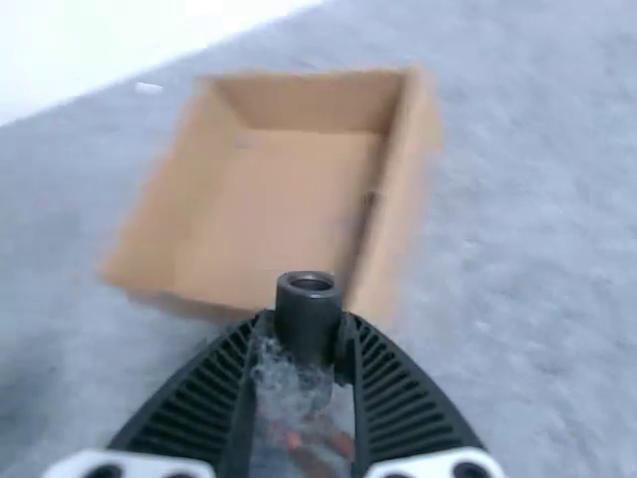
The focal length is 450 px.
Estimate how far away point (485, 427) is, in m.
0.196
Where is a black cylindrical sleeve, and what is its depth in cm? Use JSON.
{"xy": [306, 304], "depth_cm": 10.9}
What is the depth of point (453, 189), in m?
0.261
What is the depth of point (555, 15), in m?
0.306
